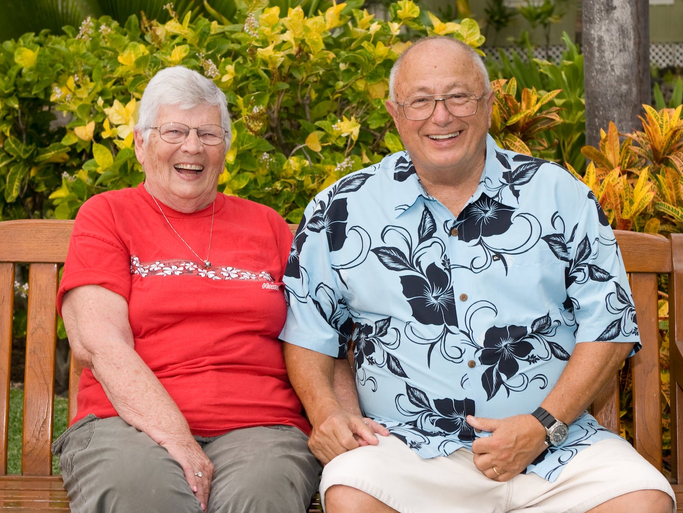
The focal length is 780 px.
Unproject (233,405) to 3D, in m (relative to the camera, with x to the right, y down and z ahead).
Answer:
(-0.33, 0.46, 2.41)

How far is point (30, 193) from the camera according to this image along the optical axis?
402 cm

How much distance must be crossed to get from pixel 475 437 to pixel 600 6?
2249 millimetres

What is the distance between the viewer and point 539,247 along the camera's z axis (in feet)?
7.92

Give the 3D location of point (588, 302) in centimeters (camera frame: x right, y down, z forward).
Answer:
(76, 14, 240)

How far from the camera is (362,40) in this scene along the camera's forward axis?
3374 mm

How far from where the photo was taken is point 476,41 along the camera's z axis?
3362 mm

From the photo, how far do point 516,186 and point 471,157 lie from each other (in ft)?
0.57

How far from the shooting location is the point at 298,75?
3.36m

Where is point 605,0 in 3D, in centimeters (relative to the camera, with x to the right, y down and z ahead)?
(122, -118, 359)

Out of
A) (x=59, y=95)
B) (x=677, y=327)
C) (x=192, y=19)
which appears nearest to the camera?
(x=677, y=327)

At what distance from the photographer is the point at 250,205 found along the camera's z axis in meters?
2.81

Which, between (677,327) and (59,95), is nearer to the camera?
(677,327)

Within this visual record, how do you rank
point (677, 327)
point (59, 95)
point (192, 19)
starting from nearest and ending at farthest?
1. point (677, 327)
2. point (59, 95)
3. point (192, 19)

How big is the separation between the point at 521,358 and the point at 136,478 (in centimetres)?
117

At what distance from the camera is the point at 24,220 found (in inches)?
107

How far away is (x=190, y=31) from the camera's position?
339 cm

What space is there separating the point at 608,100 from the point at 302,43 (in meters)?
1.48

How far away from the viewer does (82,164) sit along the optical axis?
3.75 meters

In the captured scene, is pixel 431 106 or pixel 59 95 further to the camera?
pixel 59 95

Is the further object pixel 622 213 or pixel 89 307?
pixel 622 213

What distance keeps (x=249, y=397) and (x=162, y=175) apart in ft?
2.58

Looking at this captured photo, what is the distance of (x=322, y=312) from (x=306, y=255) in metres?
0.20
